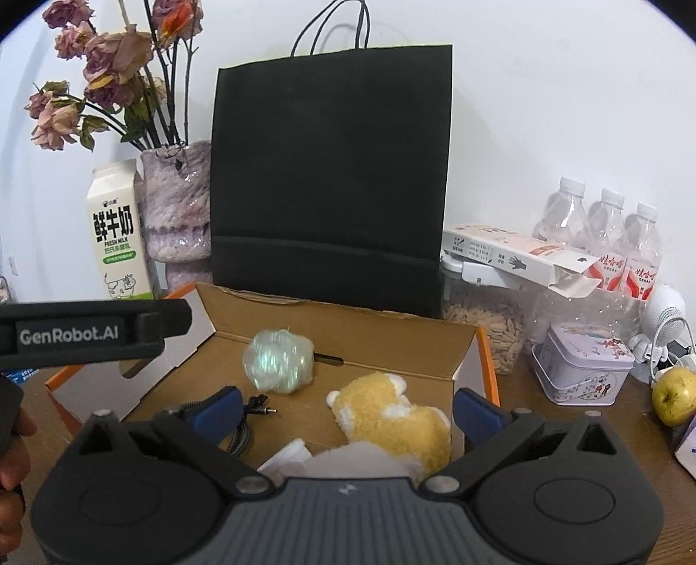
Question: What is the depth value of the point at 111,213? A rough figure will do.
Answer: About 0.32 m

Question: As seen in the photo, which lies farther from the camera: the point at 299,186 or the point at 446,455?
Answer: The point at 299,186

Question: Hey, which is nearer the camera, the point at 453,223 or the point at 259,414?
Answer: The point at 259,414

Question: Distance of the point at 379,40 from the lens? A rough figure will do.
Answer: About 0.29 m

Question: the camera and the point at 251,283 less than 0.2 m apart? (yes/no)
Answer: No

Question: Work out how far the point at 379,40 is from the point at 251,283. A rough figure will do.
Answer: About 0.34 m

